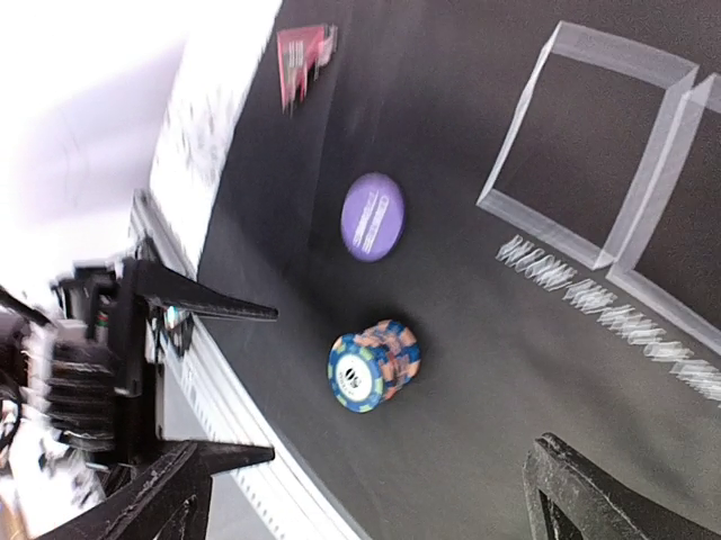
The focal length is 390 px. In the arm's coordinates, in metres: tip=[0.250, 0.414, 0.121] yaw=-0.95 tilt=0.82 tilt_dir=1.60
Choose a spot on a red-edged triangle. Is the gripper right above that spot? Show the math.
Red-edged triangle: at (302, 57)
Spot straight below the gripper: (519, 364)
Gap right in the picture ~ -0.153 m
Gap up in the picture ~ 0.215 m
Picture right, in the arm's axes = (cos(yaw), sin(yaw)) = (cos(-0.95), sin(-0.95)) = (0.582, -0.813)
Picture up, in the arm's axes = (-sin(yaw), cos(yaw)) = (0.813, 0.582)
Move = gap right * picture right + gap up * picture up = -0.153 * (0.582, -0.813) + 0.215 * (0.813, 0.582) = (0.086, 0.250) m
New position = tip + move = (0.250, 0.414) + (0.086, 0.250) = (0.336, 0.664) m
Distance to move = sqrt(0.086**2 + 0.250**2) = 0.264 m
Lined up (within 0.02 m)? 0.264 >= 0.02, so no
